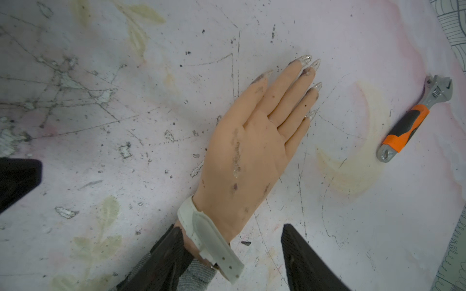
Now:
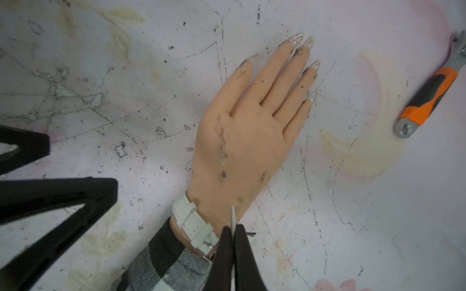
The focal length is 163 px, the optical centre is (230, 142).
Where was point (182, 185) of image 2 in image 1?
[185, 191]
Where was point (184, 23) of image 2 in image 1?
[203, 31]
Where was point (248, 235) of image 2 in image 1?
[244, 244]
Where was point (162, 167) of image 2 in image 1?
[166, 172]
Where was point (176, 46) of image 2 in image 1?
[193, 52]
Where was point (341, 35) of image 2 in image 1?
[341, 64]
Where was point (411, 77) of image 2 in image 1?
[394, 109]
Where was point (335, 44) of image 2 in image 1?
[336, 71]
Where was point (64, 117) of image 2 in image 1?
[66, 110]
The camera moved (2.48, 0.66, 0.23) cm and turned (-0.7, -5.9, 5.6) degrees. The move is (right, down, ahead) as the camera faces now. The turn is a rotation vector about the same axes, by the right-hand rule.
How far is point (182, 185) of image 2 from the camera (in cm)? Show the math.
In image 1: (185, 191)
Lens distortion: small
Corrected for the turn = (185, 191) rotated by (0.7, 5.9, -5.6) degrees = (207, 191)
Shift in x = 207 − 182 = 25 px
Pixels from centre = 207 − 230 = -23 px
Depth = (focal length × move right − pixels from centre × move ahead) / shift = (163 × 2.48 − (-23) × 0.23) / 25 = (404.24 − (-5.29)) / 25 = 409.53 / 25 = 16.4 cm
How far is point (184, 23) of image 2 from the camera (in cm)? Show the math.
In image 1: (203, 31)
Lens distortion: small, but non-square pixels can throw off triangulation
Depth by eye ≈ 15.8 cm
